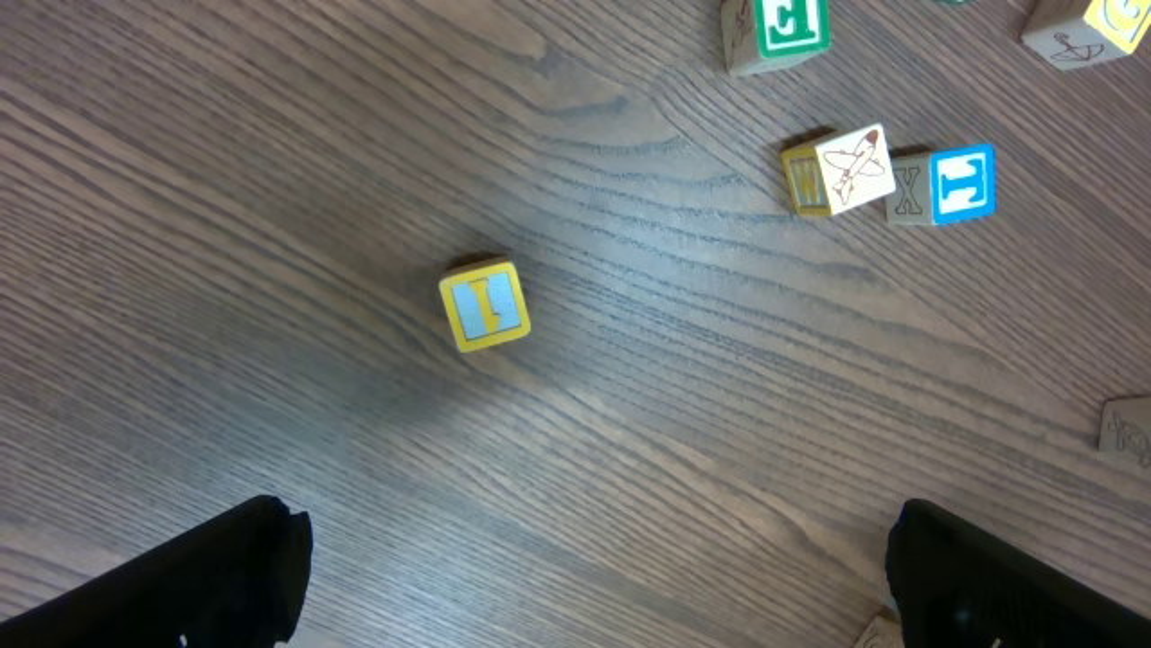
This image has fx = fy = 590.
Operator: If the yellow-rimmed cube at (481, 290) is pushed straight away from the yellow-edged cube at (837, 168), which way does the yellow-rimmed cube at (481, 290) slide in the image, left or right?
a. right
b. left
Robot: b
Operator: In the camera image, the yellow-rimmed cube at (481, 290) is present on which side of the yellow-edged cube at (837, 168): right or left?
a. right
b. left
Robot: b
